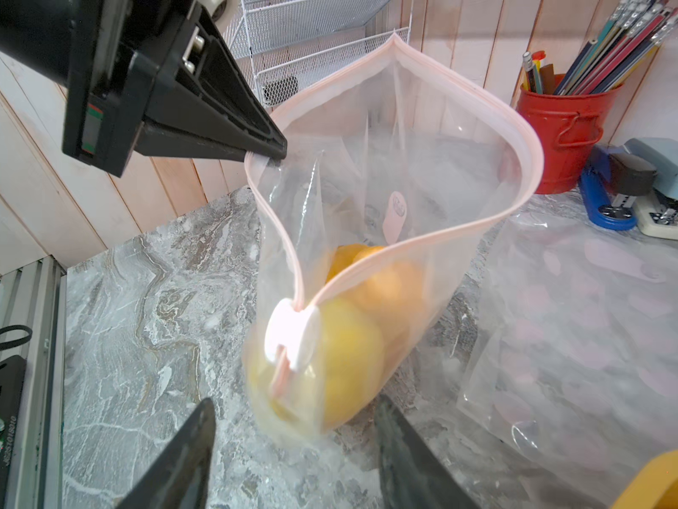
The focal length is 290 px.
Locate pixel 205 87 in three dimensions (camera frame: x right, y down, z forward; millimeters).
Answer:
(-63, -74, 125)

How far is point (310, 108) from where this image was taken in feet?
0.561

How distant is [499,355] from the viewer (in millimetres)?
263

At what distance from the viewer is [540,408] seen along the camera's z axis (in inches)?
9.16

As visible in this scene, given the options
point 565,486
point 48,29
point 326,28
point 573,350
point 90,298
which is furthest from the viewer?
point 326,28

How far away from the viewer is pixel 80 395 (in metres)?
0.244

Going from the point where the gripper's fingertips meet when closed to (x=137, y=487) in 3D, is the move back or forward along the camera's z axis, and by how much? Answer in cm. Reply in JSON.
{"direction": "back", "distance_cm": 3.9}

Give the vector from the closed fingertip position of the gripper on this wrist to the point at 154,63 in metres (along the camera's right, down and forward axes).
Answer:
(-0.057, -0.118, 0.004)

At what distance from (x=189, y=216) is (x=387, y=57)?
0.415 meters

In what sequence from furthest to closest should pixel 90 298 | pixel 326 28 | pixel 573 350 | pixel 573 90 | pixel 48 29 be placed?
pixel 326 28, pixel 573 90, pixel 90 298, pixel 573 350, pixel 48 29

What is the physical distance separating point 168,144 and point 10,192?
0.469m

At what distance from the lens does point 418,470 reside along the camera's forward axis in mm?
68

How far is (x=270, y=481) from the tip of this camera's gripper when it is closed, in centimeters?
14.8

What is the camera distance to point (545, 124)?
0.389 meters

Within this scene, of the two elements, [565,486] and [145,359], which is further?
[145,359]

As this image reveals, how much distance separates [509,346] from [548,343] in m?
0.030

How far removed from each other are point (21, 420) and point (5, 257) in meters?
0.317

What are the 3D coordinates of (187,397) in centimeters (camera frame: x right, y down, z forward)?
(-13.8, 12.1, 24.1)

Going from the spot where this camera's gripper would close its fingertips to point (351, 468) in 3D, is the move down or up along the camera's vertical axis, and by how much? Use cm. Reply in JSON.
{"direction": "down", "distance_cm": 9.0}

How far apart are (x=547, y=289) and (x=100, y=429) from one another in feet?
1.422

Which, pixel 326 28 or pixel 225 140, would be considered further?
pixel 326 28

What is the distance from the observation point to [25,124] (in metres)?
0.339

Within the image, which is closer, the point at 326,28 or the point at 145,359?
the point at 145,359

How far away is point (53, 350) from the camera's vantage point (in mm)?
280

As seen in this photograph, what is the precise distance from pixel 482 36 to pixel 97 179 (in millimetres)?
696

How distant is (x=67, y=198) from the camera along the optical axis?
403mm

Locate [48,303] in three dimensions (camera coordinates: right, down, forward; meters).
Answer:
(-0.396, 0.062, 0.334)
